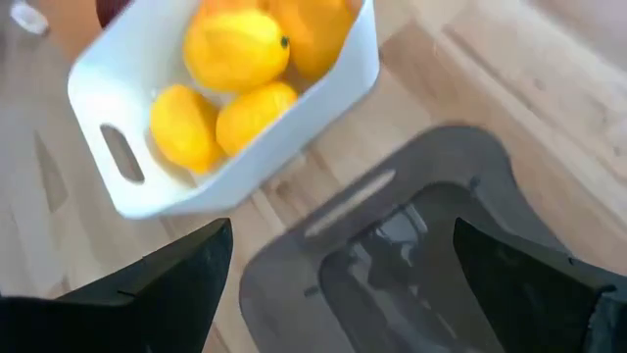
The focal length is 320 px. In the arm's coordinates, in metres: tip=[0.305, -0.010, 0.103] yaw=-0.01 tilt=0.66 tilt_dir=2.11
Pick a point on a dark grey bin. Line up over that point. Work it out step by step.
Dark grey bin: at (392, 256)
Spot straight below the gripper: (400, 235)
Offset right in the image ≈ -0.006 m
Offset up in the image ≈ -0.013 m
Image right, in the arm's axes = (cos(yaw), sin(yaw)) = (cos(-0.01), sin(-0.01)) = (1.000, -0.010)
Image up, in the arm's axes = (-sin(yaw), cos(yaw)) = (0.010, 1.000)
Move = offset right × image right + offset up × image up = -0.006 × (1.000, -0.010) + (-0.013) × (0.010, 1.000) = (-0.006, -0.013) m
New position = tip + move = (0.305, -0.010) + (-0.006, -0.013) = (0.299, -0.023) m
Length of the move = √((-0.006)² + (-0.013)²) = 0.014 m
Lined up already (within 0.02 m)? 0.014 < 0.02, so yes
